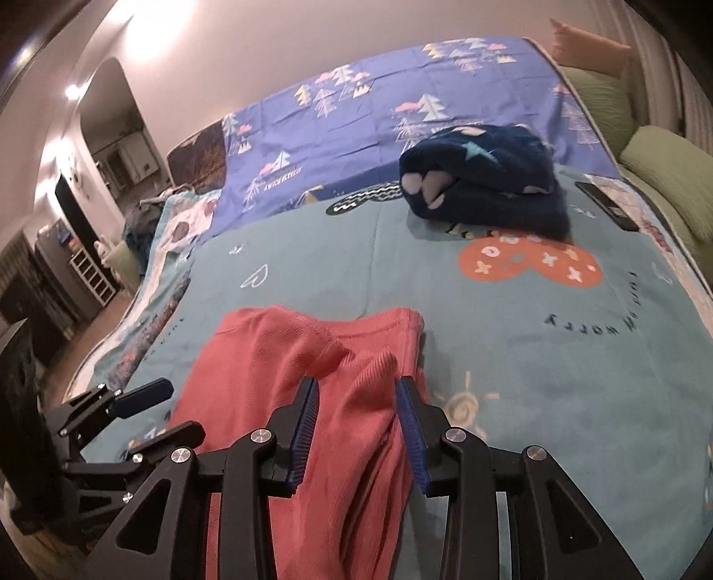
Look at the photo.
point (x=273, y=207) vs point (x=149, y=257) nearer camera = Point (x=273, y=207)
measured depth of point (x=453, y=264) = 246 mm
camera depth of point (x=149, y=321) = 668 mm
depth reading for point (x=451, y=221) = 291 mm
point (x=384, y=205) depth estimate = 382 mm
